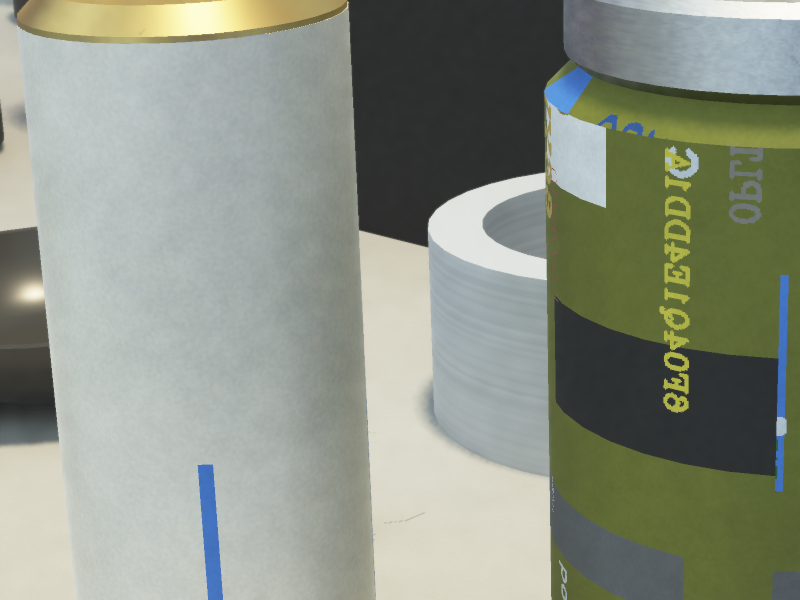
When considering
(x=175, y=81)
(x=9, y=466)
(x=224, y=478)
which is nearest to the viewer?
(x=175, y=81)

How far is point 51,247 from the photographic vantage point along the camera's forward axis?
31.0 centimetres

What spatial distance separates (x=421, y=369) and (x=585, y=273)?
0.706 ft

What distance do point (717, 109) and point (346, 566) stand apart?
0.10 meters

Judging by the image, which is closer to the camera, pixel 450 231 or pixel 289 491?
pixel 289 491

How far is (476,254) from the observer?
1.485 ft

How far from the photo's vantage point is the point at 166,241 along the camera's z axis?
297 mm

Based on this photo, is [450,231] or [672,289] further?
[450,231]

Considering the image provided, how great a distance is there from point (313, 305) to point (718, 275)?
6.5 cm

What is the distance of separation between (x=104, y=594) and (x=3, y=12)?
2.592ft

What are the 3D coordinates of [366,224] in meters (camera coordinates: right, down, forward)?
(-0.011, -0.025, 0.640)

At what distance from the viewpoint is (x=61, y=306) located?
31.1 centimetres

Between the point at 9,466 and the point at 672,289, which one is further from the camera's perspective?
the point at 9,466

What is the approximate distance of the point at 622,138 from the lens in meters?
0.29

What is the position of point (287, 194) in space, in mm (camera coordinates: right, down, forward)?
(-17, -16, 300)

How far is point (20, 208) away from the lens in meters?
0.69

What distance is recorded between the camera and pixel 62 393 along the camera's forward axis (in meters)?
0.32

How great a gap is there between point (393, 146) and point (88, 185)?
1.076 ft

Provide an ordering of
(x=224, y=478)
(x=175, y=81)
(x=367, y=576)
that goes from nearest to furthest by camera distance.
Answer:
(x=175, y=81) < (x=224, y=478) < (x=367, y=576)

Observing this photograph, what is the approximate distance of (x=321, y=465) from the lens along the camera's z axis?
0.32m

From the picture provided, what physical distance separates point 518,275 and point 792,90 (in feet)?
0.54

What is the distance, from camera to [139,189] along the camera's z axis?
0.967 ft

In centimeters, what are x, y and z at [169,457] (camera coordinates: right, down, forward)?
(-3.7, 2.5, 30.9)
